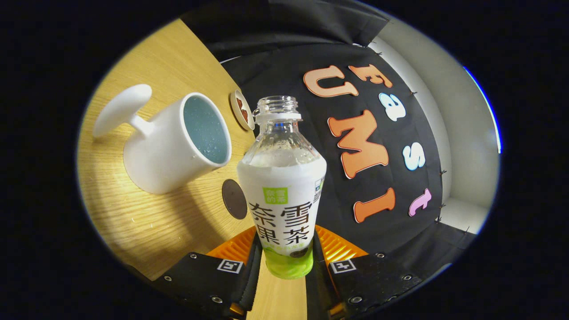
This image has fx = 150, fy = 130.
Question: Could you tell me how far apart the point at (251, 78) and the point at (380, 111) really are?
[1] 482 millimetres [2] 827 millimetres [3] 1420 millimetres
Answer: 2

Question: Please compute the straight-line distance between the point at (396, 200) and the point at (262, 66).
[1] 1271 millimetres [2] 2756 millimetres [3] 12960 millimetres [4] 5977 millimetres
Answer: 1

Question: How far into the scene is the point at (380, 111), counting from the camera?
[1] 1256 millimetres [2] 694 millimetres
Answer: 2

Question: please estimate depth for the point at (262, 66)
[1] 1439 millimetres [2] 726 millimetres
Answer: 2

